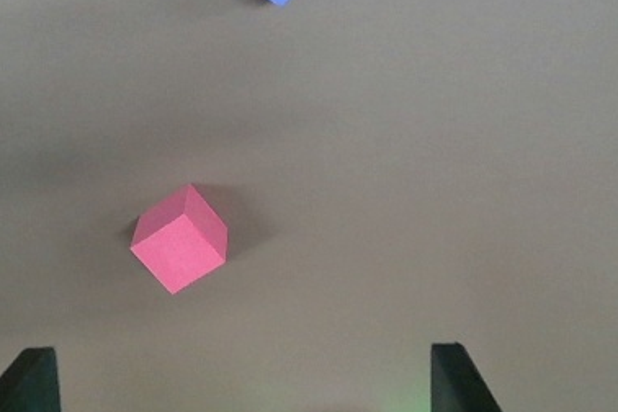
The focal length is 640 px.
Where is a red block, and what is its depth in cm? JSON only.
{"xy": [179, 239], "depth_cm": 54.4}
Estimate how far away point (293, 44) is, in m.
0.550
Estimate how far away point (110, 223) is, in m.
0.604
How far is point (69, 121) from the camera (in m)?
0.568
